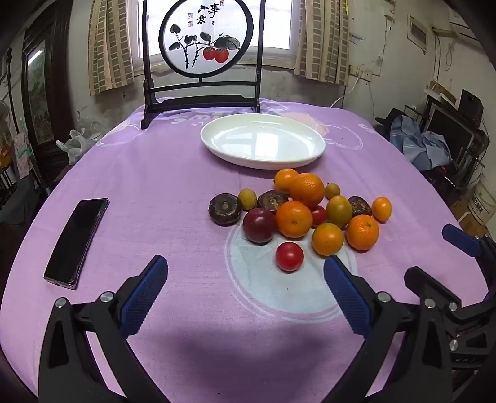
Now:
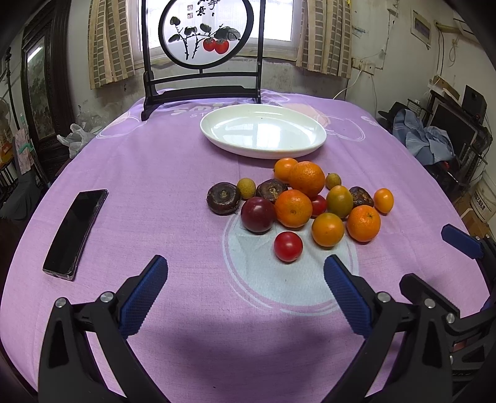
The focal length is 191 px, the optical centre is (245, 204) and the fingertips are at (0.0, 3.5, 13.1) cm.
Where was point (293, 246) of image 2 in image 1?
[294, 256]
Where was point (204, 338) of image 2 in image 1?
[208, 347]
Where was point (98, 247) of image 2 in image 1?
[99, 257]
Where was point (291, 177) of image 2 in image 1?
[292, 188]
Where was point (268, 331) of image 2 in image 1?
[271, 339]
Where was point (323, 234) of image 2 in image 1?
[323, 243]
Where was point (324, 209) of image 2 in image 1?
[323, 219]
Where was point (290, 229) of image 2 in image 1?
[291, 239]
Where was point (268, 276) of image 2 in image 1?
[270, 286]
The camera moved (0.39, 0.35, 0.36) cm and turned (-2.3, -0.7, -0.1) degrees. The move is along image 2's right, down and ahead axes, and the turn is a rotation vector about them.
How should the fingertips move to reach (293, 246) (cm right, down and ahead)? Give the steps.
Same point in image 1: (294, 256)
Lens distortion: small
Without the rotation = (294, 256) rotated by (2.3, 0.7, 0.1) degrees = (296, 248)
Shift in x = 296 - 293 = 3 px, too small to triangulate
Depth ≈ 18.0 cm
Right of the camera ≈ 4.8 cm
Down from the camera ≈ 4.2 cm
From the fingertips = (right, down, depth) - fingertips = (4.8, 4.2, 18.0) - (0.0, 3.5, 13.1) = (4.8, 0.7, 4.9) cm
Is that point where the fingertips would close? no
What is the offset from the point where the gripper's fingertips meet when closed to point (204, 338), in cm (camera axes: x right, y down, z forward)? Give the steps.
Same point in image 1: (208, 347)
Lens distortion: too large to triangulate
Depth ≈ 13.4 cm
Right of the camera ≈ -3.5 cm
Down from the camera ≈ 11.8 cm
From the fingertips = (right, down, depth) - fingertips = (-3.5, 11.8, 13.4) - (0.0, 3.5, 13.1) = (-3.5, 8.3, 0.3) cm
Is that point where the fingertips would close? no
